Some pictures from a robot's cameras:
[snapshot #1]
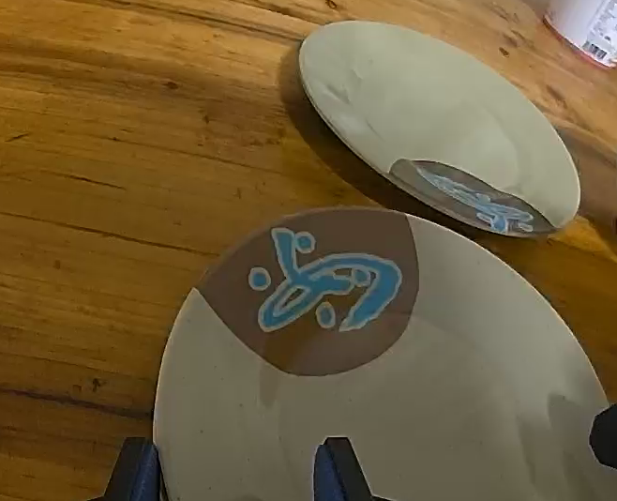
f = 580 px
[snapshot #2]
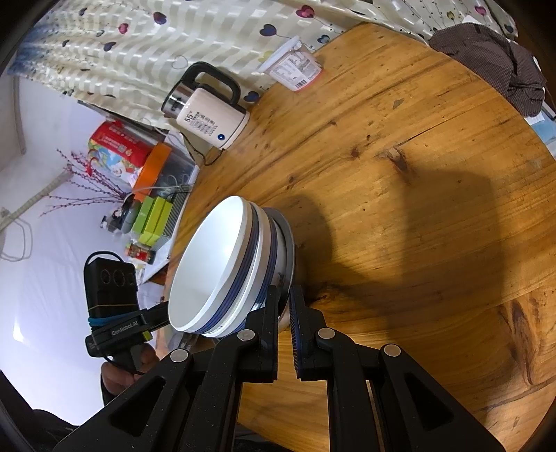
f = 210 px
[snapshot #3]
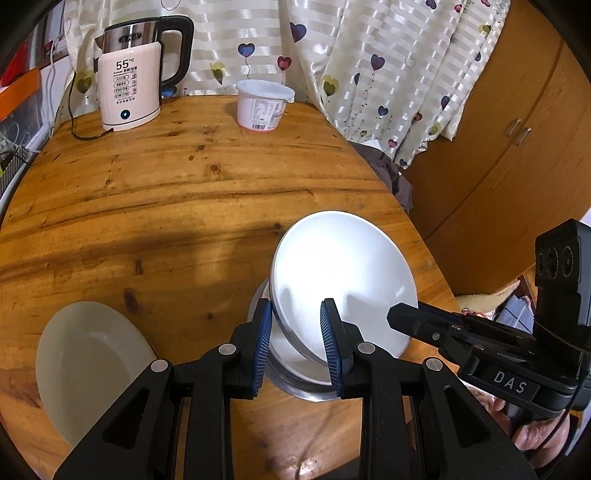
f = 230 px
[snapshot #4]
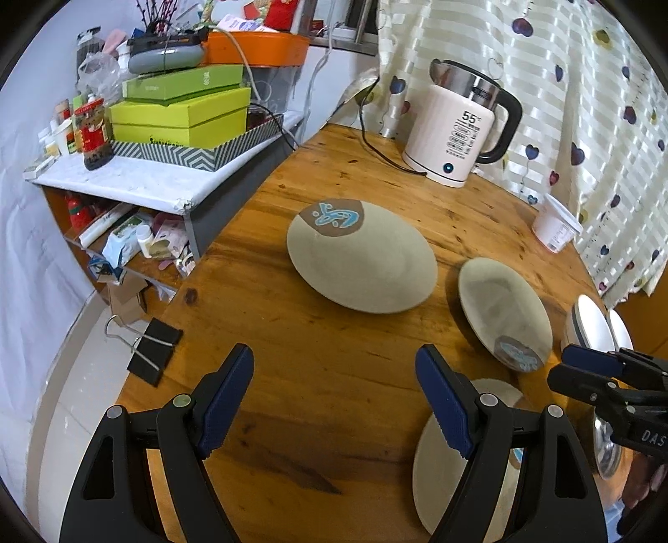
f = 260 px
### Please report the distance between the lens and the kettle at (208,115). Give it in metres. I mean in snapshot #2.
0.481 m

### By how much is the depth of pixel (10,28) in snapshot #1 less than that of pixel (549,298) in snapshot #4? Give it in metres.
0.064 m

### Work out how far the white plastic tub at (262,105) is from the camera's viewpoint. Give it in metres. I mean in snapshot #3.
0.356 m

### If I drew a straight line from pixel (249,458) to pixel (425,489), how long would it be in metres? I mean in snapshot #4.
0.118 m

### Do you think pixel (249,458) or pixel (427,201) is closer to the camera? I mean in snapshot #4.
Pixel (249,458)

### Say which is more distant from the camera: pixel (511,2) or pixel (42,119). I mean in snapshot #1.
Pixel (511,2)

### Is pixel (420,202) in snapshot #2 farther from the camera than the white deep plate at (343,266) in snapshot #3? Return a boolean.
False

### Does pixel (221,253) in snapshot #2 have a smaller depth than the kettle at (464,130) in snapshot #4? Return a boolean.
True

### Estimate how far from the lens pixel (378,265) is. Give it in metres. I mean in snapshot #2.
0.135 m

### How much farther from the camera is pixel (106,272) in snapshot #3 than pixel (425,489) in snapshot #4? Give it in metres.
0.064 m

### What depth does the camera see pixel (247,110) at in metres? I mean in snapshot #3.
0.368 m

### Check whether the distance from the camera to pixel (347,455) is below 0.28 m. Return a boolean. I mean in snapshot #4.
True

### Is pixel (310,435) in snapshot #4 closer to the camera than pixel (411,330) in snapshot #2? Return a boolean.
False

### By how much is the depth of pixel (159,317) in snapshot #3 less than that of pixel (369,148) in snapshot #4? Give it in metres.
0.288 m

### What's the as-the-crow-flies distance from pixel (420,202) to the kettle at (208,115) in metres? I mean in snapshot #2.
0.544 m

